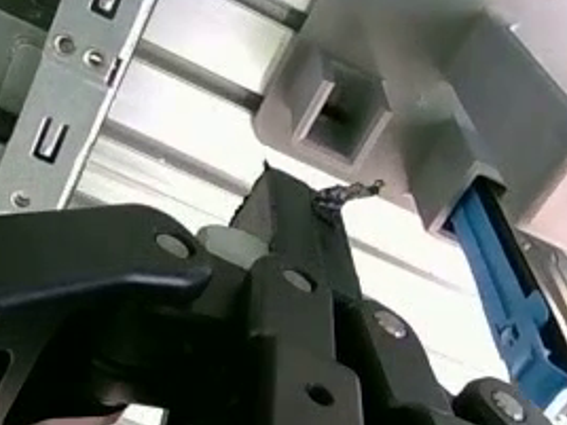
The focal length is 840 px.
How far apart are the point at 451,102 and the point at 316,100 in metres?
0.073

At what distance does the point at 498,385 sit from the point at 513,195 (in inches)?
5.19

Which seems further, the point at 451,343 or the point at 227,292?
the point at 451,343

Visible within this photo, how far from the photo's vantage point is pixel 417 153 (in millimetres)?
378

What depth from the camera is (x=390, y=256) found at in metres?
0.408

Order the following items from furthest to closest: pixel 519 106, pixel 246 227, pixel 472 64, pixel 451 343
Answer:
pixel 451 343 → pixel 472 64 → pixel 519 106 → pixel 246 227

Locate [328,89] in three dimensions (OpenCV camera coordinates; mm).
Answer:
(17, -46, 323)

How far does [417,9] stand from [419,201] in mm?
80

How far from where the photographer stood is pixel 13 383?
0.322 feet

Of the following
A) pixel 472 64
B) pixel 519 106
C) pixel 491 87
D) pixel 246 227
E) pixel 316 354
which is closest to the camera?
pixel 316 354

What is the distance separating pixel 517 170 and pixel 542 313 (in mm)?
47

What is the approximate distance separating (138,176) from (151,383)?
284mm

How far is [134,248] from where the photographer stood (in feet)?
0.355

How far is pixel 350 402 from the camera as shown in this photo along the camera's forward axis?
0.094 meters

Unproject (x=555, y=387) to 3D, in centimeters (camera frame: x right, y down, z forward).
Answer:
(7.7, 5.0, 24.1)

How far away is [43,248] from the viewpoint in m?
0.099

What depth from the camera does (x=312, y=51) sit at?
0.355 m

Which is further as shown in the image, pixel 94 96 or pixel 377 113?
pixel 377 113

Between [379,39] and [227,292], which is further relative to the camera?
[379,39]

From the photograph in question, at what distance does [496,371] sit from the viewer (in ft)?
1.451

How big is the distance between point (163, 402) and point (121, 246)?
22mm

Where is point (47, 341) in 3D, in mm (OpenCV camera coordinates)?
(-28, 16, 98)

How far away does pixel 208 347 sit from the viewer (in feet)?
0.361
